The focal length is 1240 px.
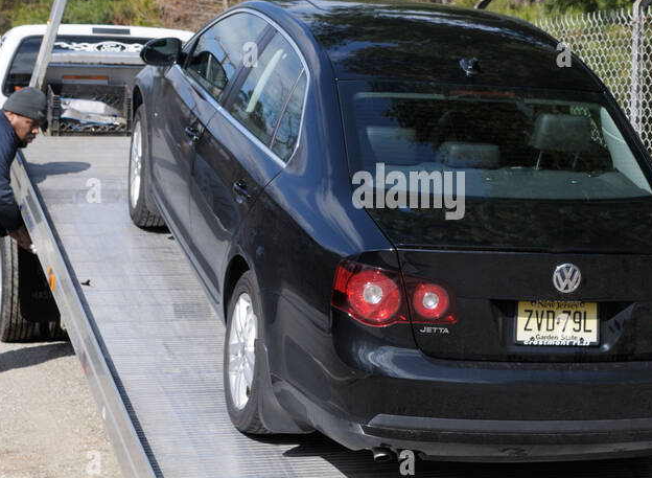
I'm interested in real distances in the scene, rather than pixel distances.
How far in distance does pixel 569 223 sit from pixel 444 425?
0.95 m

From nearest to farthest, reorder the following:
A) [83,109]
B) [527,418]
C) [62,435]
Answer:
[527,418]
[62,435]
[83,109]

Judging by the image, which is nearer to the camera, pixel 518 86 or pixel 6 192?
pixel 518 86

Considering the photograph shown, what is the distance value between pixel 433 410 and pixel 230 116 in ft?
7.09

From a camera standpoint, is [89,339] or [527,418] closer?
[527,418]

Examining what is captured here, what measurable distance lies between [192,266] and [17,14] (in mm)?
37272

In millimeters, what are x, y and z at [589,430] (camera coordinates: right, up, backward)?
(1007, -731, -4661)

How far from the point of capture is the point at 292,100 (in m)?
5.47

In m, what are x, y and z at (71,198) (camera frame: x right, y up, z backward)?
(-1.66, 0.27, -8.22)

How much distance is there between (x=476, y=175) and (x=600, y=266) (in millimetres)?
702

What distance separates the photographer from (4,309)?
8.21 m

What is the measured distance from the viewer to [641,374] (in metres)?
4.70

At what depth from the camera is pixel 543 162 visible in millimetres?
5239

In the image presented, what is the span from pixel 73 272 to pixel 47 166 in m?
2.20

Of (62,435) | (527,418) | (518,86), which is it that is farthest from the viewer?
(62,435)

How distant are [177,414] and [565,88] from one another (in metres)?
2.28

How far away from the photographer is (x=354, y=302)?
4.55 meters

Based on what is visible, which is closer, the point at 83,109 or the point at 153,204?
the point at 153,204

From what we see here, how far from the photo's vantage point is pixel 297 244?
4.85m

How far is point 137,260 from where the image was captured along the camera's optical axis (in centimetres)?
713

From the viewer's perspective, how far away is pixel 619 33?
902 centimetres

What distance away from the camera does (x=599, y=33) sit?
895 centimetres

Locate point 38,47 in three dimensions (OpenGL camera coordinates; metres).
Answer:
(-2.34, 1.56, -10.25)
